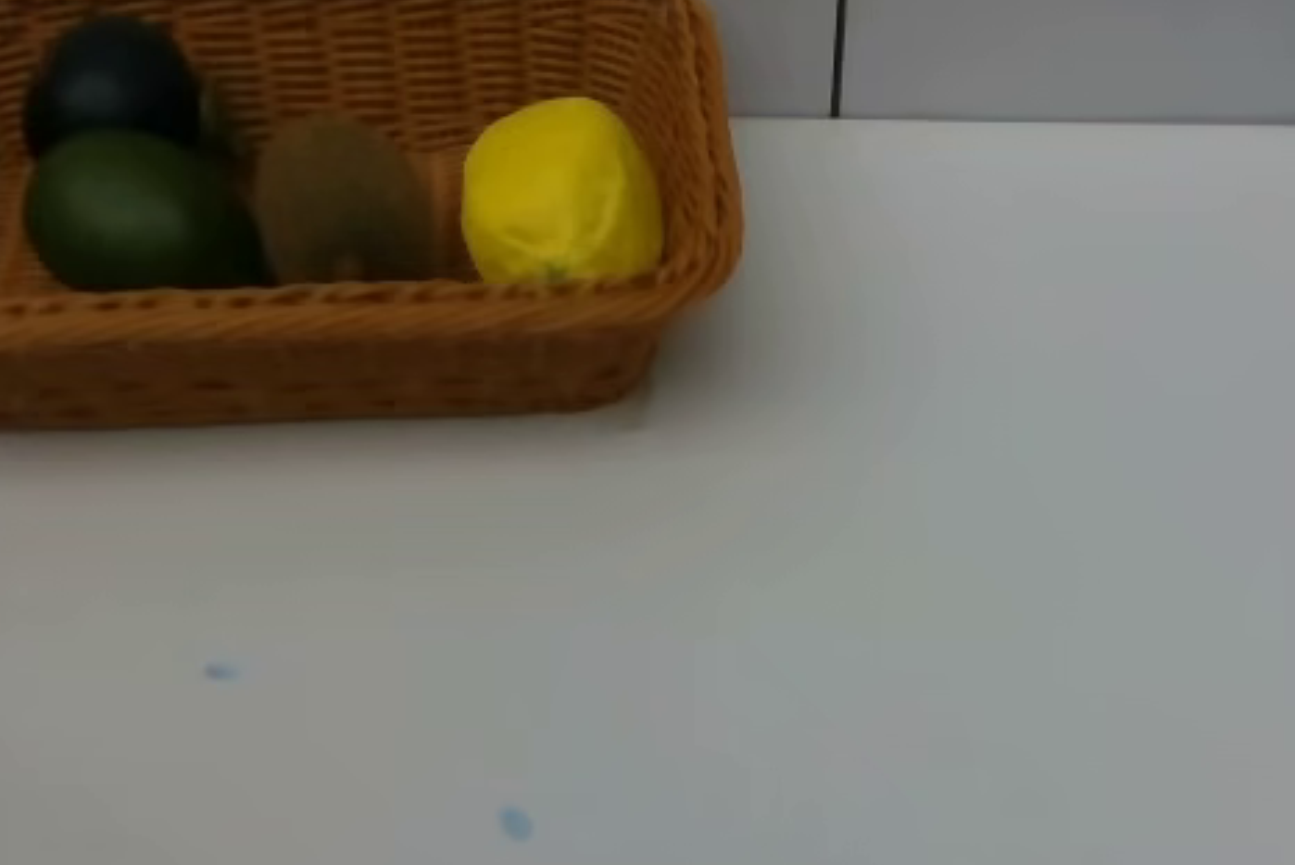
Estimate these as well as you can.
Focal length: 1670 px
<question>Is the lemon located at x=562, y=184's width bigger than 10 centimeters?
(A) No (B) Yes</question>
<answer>A</answer>
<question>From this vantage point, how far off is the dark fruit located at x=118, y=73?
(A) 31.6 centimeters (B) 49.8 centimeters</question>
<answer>B</answer>
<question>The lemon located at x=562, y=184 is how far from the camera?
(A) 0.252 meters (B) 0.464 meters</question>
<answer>B</answer>
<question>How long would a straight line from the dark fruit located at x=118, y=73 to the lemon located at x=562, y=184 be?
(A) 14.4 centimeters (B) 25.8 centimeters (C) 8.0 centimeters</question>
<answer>A</answer>
